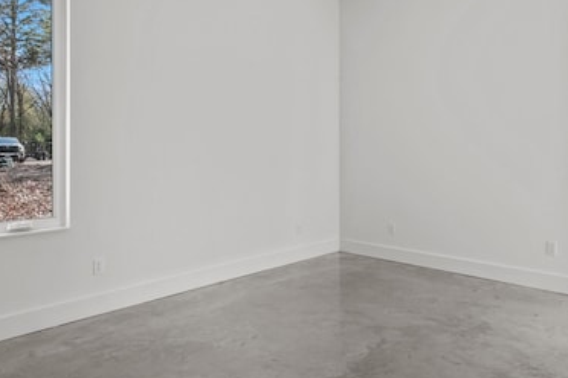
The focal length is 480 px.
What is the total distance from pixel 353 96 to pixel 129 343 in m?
3.51

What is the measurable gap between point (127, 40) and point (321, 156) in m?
2.50

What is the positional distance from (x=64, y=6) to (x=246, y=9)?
1.70 meters

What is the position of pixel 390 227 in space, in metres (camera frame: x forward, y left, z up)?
(5.19, -1.17, -0.42)

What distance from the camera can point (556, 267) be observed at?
391cm

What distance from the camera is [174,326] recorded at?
347 cm

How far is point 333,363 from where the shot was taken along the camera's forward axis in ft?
9.22

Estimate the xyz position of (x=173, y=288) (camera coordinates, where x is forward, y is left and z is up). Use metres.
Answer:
(4.21, 0.90, -0.81)

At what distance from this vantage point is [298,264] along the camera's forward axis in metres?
5.11

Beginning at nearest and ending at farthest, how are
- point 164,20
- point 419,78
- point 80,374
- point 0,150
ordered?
point 80,374 → point 0,150 → point 164,20 → point 419,78

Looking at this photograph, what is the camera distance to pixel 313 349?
3.01 m

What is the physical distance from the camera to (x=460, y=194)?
4.55 m

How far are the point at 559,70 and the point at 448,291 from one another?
2.10 meters

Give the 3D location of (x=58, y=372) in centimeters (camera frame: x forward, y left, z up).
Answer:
(286, 121, -98)

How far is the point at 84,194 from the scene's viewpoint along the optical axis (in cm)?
367

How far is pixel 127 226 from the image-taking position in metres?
3.93

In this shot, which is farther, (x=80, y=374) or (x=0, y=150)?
(x=0, y=150)

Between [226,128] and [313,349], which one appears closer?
[313,349]

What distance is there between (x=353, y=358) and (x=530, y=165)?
7.96 feet

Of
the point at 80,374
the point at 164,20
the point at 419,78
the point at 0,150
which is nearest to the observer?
the point at 80,374

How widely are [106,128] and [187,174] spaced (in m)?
0.80

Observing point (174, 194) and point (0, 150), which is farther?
point (174, 194)

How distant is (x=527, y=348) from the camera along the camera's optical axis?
287 cm
